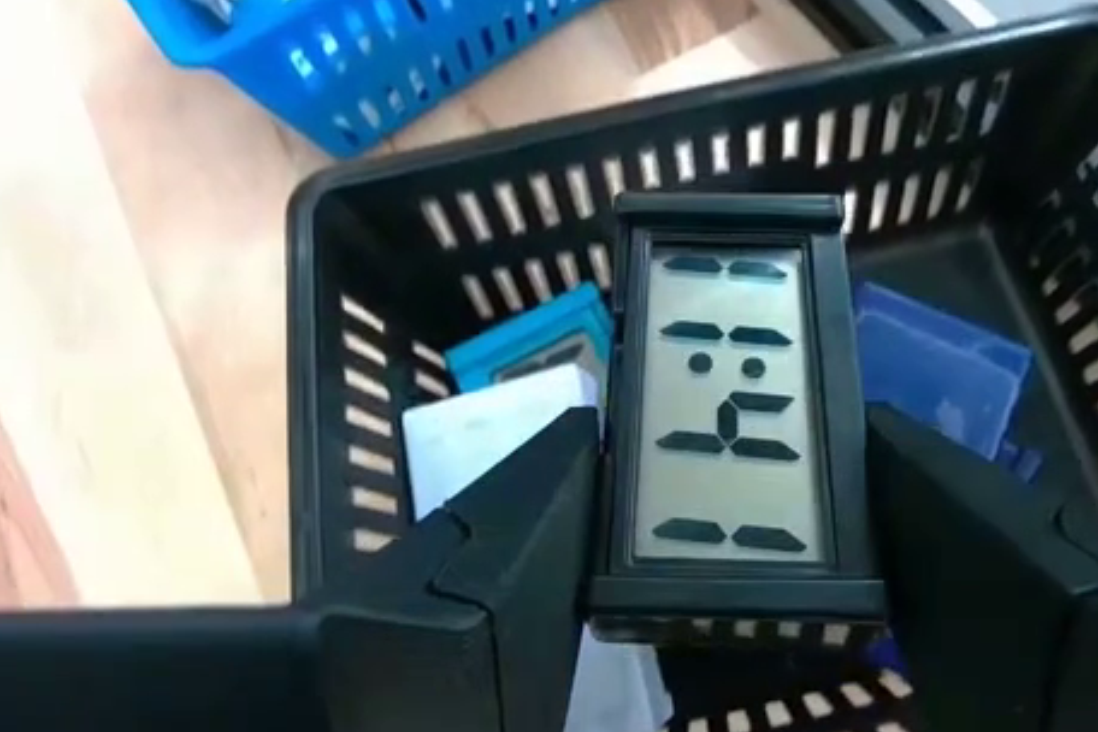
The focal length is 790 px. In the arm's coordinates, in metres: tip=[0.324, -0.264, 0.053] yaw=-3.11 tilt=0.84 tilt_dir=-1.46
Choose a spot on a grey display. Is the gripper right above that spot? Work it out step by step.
Grey display: pixel (728, 477)
Going straight down, the gripper lands at: (744, 451)
Gap right in the image ≈ -0.002 m
Gap up in the image ≈ -0.007 m
Image right, in the arm's axes = (cos(yaw), sin(yaw)) = (cos(-3.11), sin(-3.11)) = (-1.000, -0.032)
Image up, in the arm's axes = (-sin(yaw), cos(yaw)) = (0.032, -1.000)
Move = gap right × image right + gap up × image up = -0.002 × (-1.000, -0.032) + (-0.007) × (0.032, -1.000) = (0.002, 0.007) m
Target = tip + move = (0.324, -0.264) + (0.002, 0.007) = (0.326, -0.257) m
Length of the move = √(0.002² + 0.007²) = 0.007 m
Lined up (within 0.02 m)? 0.007 < 0.02, so yes
